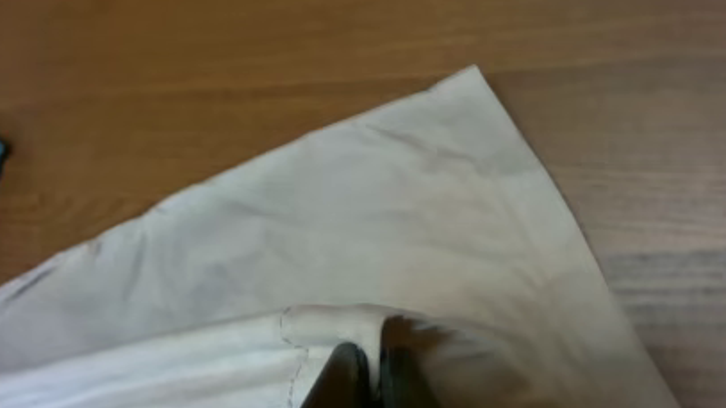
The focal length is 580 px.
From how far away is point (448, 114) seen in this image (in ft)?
1.143

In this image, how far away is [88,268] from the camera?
0.457 m

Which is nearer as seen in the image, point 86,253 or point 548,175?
point 548,175

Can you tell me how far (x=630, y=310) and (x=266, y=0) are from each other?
1.093 feet

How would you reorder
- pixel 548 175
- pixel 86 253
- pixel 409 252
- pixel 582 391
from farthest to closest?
pixel 86 253 > pixel 409 252 > pixel 548 175 > pixel 582 391

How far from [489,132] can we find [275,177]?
0.491 ft

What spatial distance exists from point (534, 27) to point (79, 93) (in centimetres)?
39.6

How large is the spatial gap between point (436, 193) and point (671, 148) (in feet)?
0.422

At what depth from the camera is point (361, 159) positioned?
37.2 cm

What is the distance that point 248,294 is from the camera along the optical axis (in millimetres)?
388

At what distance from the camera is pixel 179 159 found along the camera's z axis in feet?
1.451

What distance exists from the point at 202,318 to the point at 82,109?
0.236 metres

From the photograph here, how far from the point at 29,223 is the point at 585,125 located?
45.3cm

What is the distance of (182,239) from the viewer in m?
0.423

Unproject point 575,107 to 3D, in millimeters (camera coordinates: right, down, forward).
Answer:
(120, -54, 320)

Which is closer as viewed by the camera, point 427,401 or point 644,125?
point 427,401

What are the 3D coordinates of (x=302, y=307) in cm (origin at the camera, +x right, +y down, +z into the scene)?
(-3.7, 6.3, 36.2)

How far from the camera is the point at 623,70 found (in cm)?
31.3

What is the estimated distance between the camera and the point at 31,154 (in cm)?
52.2

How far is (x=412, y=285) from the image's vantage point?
34.0cm

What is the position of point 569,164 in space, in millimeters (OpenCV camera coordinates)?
(114, -22, 316)

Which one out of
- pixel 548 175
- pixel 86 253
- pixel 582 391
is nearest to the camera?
pixel 582 391

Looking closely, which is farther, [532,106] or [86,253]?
[86,253]
